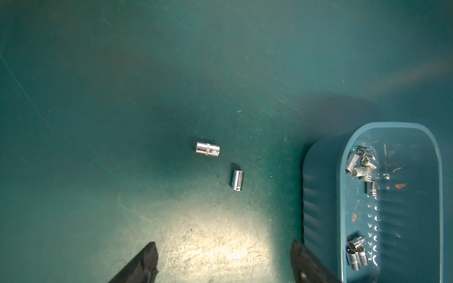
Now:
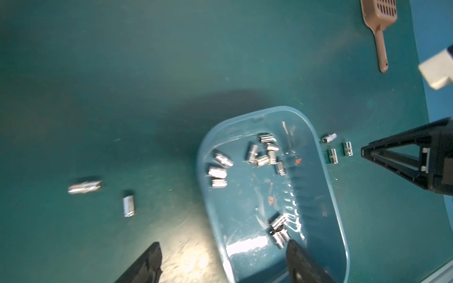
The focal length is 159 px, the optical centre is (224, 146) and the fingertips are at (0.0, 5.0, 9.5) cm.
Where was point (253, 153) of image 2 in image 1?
[353, 163]
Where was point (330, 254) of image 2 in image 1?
out of view
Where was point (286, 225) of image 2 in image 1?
[364, 248]
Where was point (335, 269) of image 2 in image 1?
out of view
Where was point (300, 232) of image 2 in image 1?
[374, 260]
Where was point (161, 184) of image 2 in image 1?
[265, 168]
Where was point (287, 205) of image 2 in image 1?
[368, 228]
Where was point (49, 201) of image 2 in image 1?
[172, 152]
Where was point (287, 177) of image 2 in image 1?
[375, 199]
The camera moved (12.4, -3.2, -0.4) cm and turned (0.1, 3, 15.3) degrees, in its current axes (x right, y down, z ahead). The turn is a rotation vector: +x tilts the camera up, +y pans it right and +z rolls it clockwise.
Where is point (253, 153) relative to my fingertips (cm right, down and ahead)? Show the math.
Same point in image 1: (353, 163)
Lens distortion: small
With the camera's turn undone = (353, 163) rotated by (-0.1, -3, -15.3) degrees = (340, 130)
Parallax in x = 340 - 253 = 87 px
Pixels from centre = 340 - 224 = 116 px
Depth = (focal length · move right - pixels from centre · move ahead) / parallax = (159 · 12.4 - 116 · (-0.4)) / 87 = (1971.6 - (-46.4)) / 87 = 2018 / 87 = 23.2 cm
Right of the camera = (x - centre x) · depth / focal length = (253 - 224) · 23.2 / 159 = 4.2 cm
Down from the camera = (y - centre y) · depth / focal length = (153 - 146) · 23.2 / 159 = 1.0 cm
Offset = (right, down, depth) - fingertips = (4.2, 1.0, 23.2) - (0.0, 5.0, 9.5) = (4.2, -4.0, 13.7) cm
Is that point where the fingertips would close? no
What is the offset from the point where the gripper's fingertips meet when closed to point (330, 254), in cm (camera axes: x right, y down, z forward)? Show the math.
Same point in image 1: out of view, so can't triangulate
Depth ≈ 22.0 cm
Right of the camera ≈ 14.8 cm
Down from the camera ≈ 14.0 cm
Offset = (right, down, depth) - fingertips = (14.8, 14.0, 22.0) - (0.0, 5.0, 9.5) = (14.8, 9.0, 12.5) cm
Is that point where the fingertips would close? no
